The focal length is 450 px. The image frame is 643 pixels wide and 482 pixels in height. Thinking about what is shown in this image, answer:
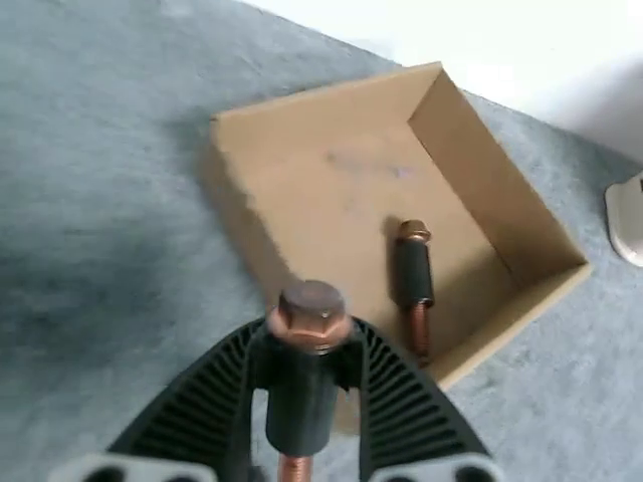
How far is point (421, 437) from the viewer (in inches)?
3.29

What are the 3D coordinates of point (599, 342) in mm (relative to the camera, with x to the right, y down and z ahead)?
(170, 65, 292)

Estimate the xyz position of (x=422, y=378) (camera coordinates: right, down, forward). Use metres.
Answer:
(0.019, 0.030, 0.099)

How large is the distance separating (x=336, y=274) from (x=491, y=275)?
10.4 cm

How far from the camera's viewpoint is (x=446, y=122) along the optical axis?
0.287 metres

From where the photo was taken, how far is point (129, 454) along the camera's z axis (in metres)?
0.075

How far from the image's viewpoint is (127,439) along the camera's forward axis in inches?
3.06

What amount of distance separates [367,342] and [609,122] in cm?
35.4

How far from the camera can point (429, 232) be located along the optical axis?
10.03 inches

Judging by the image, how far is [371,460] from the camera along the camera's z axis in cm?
7.9

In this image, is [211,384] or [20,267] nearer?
[211,384]

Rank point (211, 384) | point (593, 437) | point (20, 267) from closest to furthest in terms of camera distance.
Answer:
point (211, 384), point (20, 267), point (593, 437)

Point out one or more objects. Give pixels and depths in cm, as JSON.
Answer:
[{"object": "cardboard box", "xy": [332, 192], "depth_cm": 26.6}]

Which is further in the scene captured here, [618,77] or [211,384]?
[618,77]

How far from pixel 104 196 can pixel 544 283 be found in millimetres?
238

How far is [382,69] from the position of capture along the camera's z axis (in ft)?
1.095

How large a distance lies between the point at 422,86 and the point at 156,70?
0.521 ft

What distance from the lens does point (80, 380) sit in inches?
7.13
